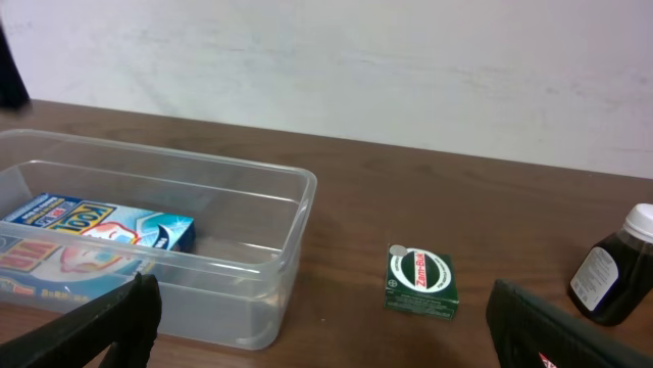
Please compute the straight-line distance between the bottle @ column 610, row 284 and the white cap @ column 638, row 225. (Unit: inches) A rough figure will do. 2 in
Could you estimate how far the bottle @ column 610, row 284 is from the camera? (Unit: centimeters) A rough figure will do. 28 cm
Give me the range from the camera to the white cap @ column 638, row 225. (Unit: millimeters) 266 mm
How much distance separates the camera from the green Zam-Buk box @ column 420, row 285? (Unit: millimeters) 291 mm
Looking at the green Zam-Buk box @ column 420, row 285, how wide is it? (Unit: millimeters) 60 mm
